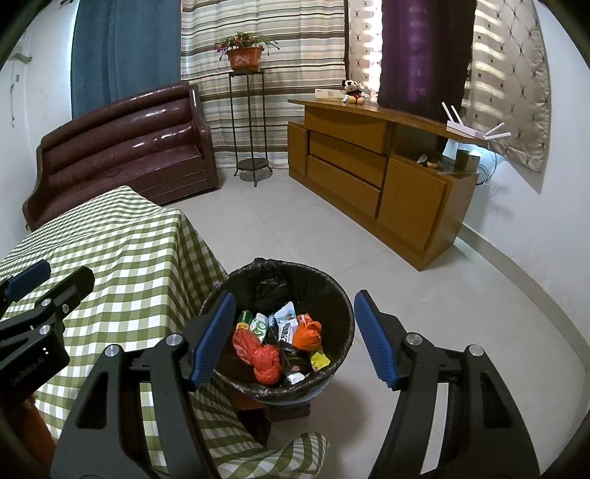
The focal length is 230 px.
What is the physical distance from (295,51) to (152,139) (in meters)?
1.47

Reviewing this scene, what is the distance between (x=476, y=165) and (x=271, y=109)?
1.64 m

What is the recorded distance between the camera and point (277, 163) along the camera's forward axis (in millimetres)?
2043

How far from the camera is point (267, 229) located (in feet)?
4.37

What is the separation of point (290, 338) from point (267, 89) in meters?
2.00

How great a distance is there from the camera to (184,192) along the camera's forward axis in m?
1.63

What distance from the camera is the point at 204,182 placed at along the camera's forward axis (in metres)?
1.68

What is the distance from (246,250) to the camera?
3.916 ft

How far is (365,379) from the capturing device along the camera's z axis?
2.066ft

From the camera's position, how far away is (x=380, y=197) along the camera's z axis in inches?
43.16

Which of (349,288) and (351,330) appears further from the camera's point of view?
(349,288)

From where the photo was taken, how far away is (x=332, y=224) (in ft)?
4.44

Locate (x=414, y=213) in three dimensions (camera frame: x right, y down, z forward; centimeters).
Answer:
(53.8, -11.2, 92.7)

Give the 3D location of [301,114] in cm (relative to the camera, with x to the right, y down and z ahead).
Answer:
(5.3, -107.2, 177.1)

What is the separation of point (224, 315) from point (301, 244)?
1.12 metres

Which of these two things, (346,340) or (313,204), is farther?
(313,204)

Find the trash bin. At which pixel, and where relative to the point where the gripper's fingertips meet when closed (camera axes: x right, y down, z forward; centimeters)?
[339, 306], offset (6.3, 6.2, 18.5)

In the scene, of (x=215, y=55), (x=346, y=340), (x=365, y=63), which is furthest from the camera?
(x=215, y=55)
